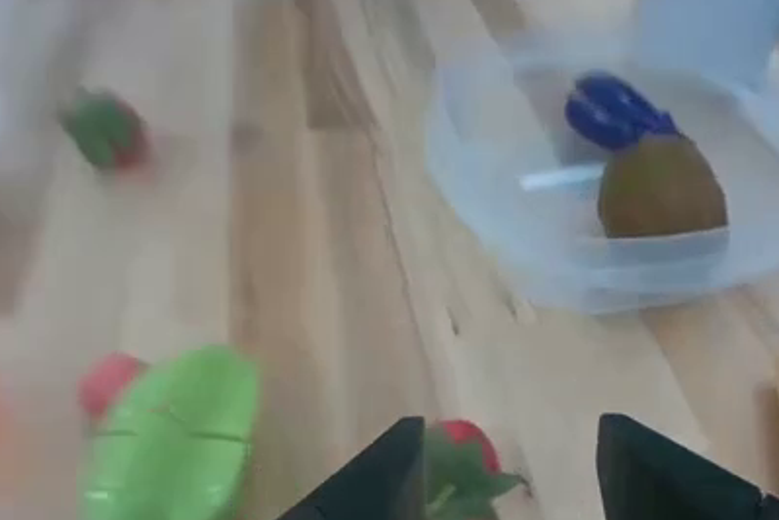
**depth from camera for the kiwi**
25.0 centimetres

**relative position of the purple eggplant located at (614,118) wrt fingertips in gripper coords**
Right: 7.0 centimetres, then up: 4.4 centimetres, then forward: 24.2 centimetres

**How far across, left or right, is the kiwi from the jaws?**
Right: 7.1 centimetres

